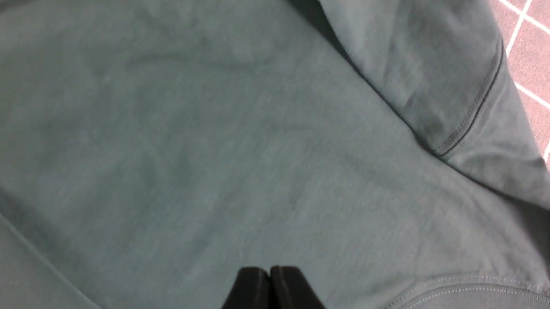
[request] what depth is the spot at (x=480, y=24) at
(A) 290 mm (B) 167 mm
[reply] A
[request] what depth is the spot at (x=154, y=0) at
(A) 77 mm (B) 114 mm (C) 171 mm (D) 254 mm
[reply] D
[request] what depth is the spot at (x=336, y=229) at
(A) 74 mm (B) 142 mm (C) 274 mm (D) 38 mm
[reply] C
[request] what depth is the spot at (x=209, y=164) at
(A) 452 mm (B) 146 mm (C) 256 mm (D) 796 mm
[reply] C
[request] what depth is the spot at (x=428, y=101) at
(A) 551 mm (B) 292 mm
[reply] B
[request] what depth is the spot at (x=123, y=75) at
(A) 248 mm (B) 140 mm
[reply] A
